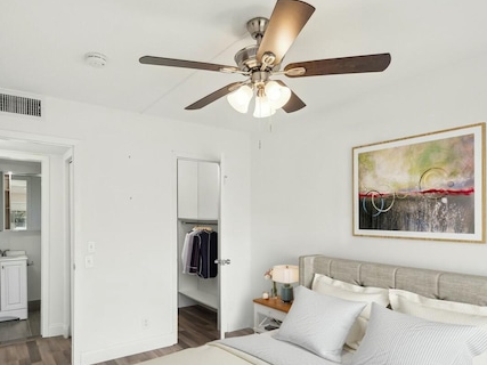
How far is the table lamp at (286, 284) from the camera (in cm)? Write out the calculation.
Edge pixels: (284, 264), (284, 302)
Actual size ≈ 36.6 cm
Size in the image = 302 − 264 = 38 px
Focal length ≈ 380 px
Distance from the camera = focal length × actual size ÷ size in the image = 380 × 36.6 ÷ 38 = 366.0 cm
